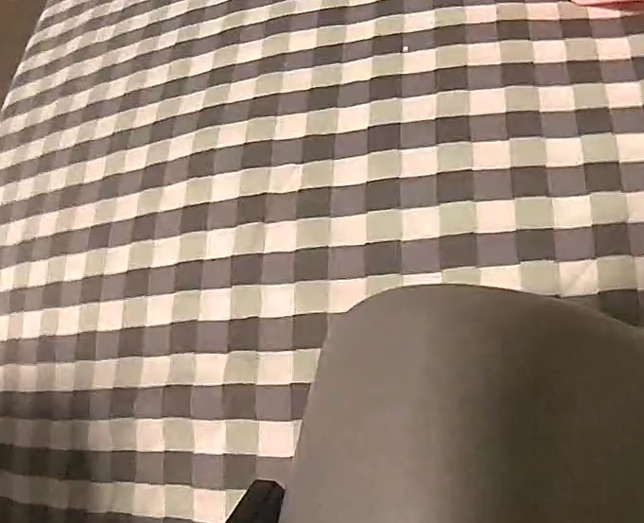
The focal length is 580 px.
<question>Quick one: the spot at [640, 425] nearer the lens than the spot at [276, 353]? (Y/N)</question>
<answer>Y</answer>
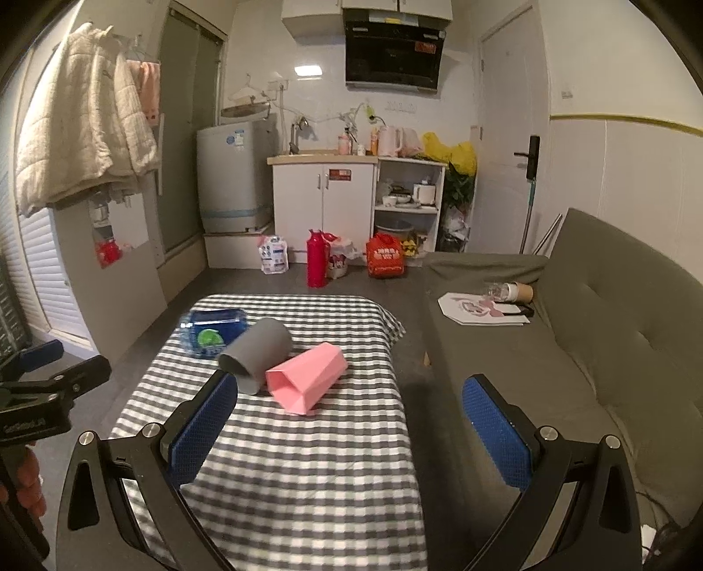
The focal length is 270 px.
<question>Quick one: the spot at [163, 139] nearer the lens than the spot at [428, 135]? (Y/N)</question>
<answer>Y</answer>
